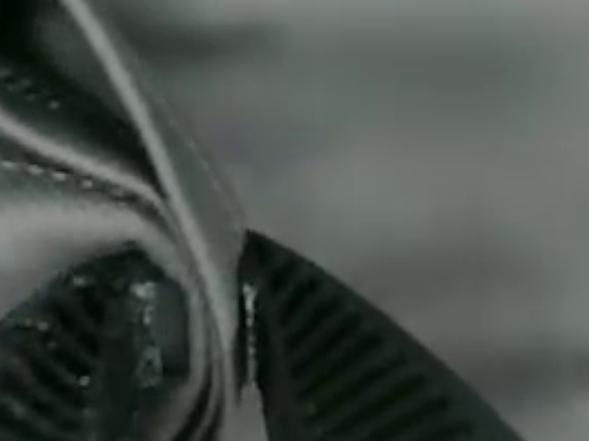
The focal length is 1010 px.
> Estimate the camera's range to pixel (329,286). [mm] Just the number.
122
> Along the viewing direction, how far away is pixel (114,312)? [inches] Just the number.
4.5
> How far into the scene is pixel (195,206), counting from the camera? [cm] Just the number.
12.5
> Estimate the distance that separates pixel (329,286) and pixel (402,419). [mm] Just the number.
25
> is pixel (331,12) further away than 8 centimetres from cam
Yes
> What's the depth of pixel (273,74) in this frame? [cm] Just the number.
14.3
